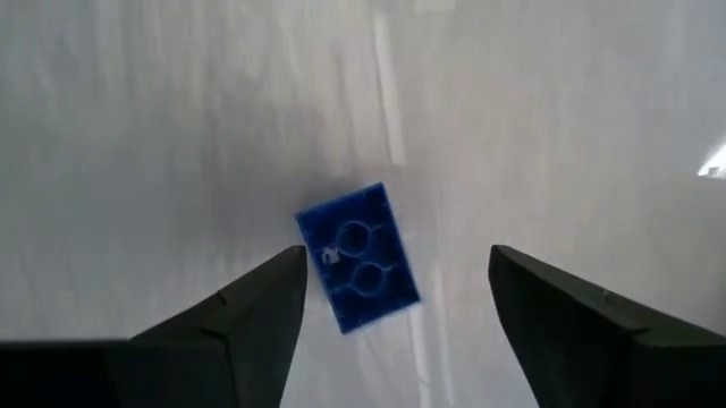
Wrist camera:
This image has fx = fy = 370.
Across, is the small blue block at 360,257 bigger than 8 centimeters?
no
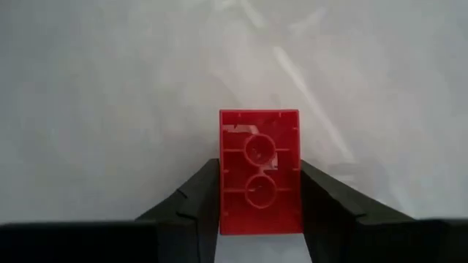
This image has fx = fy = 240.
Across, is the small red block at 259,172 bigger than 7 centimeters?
no
